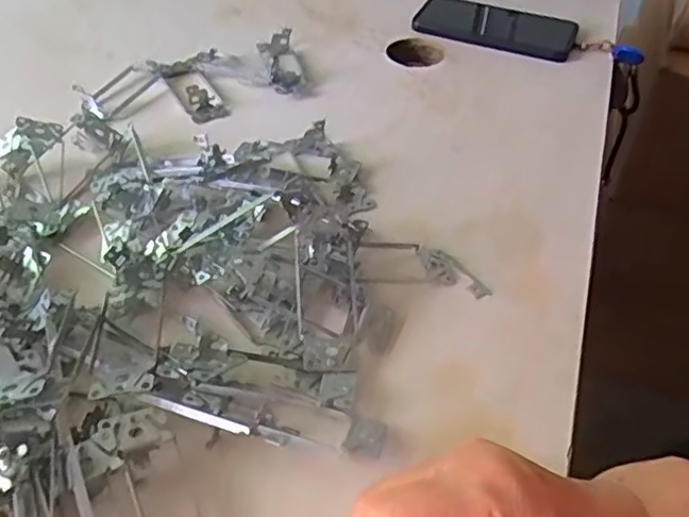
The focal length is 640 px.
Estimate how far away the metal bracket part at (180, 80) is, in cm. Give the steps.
Endpoints: (86, 112), (301, 60)
Real span ≈ 20.4 cm
Apparent span = √((301 − 86)² + (112 − 60)²) = 221 px
Depth = focal length × real span ÷ apparent span = 640 × 20.4 ÷ 221 = 59.1 cm
